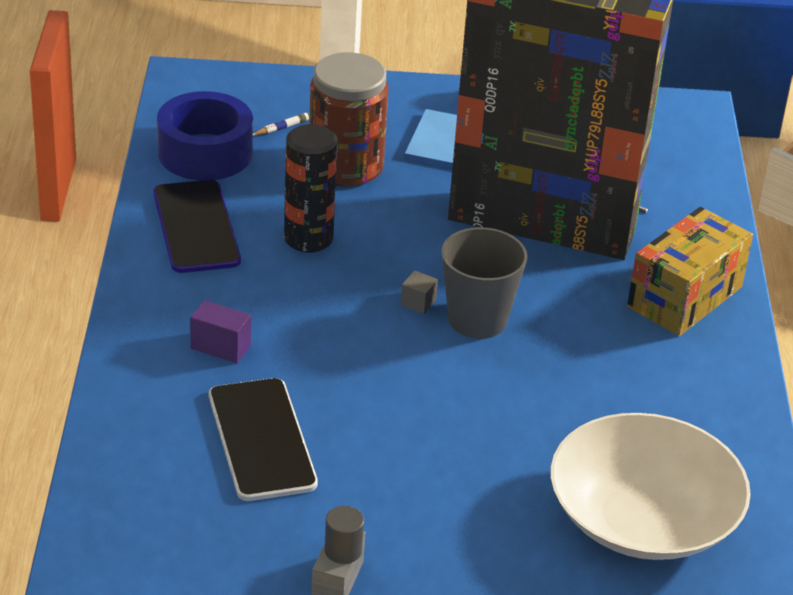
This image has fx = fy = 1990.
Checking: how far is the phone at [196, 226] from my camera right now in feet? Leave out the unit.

7.0

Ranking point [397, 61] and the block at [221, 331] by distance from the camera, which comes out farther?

point [397, 61]

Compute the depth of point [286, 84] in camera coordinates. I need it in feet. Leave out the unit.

7.8

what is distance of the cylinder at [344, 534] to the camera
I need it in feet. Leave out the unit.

5.5

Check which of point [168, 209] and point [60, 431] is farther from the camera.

point [60, 431]

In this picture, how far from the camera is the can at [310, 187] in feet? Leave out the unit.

6.7

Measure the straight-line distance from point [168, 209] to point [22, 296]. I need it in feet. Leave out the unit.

3.9

